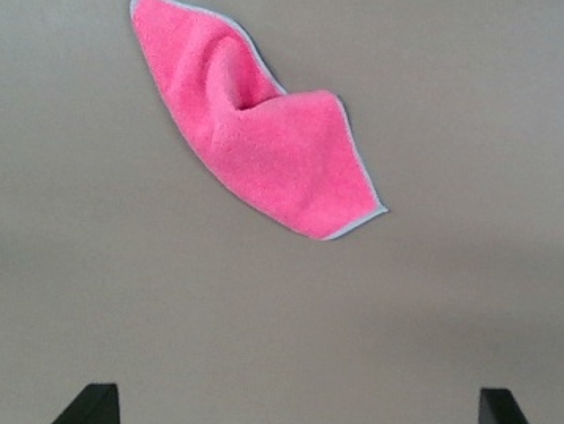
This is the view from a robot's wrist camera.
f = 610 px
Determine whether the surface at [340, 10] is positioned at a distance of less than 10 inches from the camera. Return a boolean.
false
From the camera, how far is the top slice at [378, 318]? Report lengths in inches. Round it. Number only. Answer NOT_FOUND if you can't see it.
NOT_FOUND
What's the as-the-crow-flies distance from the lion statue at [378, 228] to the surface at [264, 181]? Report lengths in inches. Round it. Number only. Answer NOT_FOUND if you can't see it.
NOT_FOUND
